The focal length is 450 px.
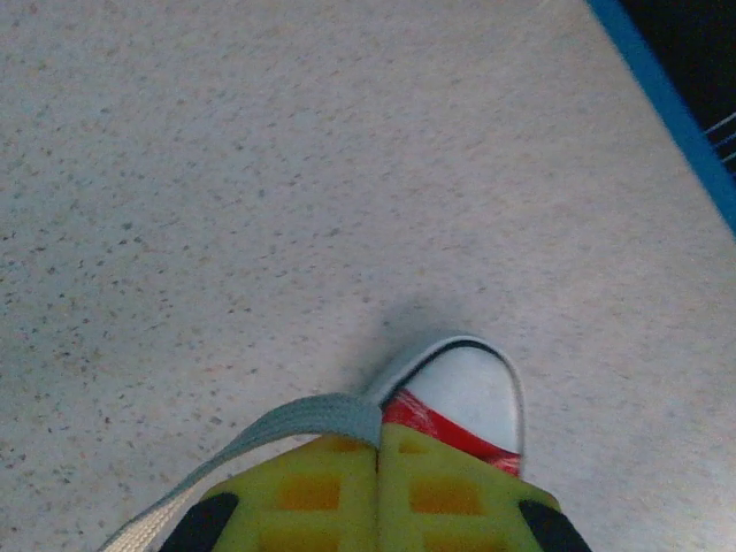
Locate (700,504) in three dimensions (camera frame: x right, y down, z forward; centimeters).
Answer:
(22.3, 15.4, 29.8)

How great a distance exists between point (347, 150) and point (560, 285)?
0.580ft

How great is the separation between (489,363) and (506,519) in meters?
0.165

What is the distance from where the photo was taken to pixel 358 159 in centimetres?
28.9

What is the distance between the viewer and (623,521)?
270 millimetres

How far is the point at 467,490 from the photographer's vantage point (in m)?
0.069

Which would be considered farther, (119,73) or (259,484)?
(119,73)

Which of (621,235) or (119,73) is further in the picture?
(621,235)

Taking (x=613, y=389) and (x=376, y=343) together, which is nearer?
(x=376, y=343)

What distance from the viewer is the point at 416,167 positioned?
0.305 m

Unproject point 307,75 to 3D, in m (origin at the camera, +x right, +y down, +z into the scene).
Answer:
(-0.040, -0.133, 0.298)

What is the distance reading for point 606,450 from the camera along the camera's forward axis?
0.284 metres

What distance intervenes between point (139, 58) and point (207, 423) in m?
0.208

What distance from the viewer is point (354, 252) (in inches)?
10.42

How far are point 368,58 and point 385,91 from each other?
3.0 centimetres

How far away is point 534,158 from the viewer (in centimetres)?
35.5

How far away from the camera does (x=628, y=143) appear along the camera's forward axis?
415 millimetres
